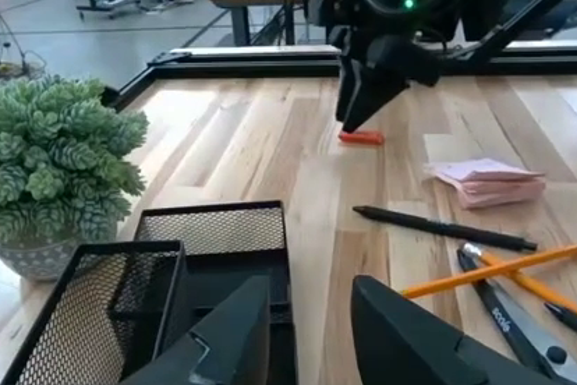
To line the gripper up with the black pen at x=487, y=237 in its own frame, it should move 15 cm to the right and 8 cm down.
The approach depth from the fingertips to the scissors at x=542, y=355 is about 12 cm.
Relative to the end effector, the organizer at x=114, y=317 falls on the left.
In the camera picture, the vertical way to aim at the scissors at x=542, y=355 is down.
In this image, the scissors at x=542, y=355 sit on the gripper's right.
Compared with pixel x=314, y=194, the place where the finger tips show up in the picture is lower.
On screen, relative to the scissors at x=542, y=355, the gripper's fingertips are higher.
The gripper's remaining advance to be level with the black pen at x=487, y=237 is 23 cm.
